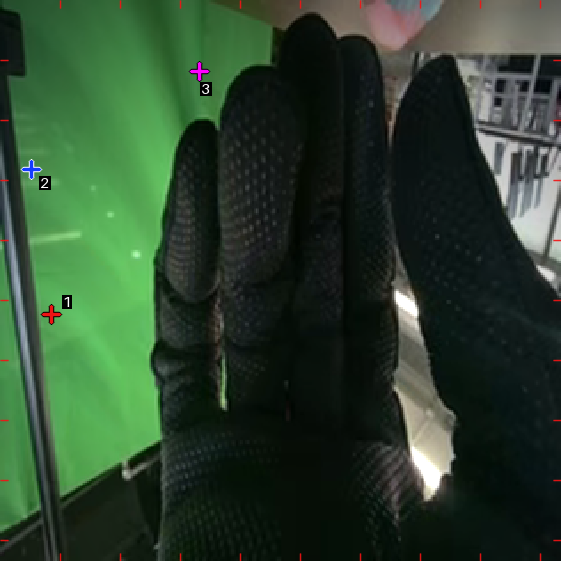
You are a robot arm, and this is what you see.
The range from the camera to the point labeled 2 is 89 cm.
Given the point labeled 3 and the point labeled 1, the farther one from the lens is the point labeled 3.
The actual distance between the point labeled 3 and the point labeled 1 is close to 74 cm.
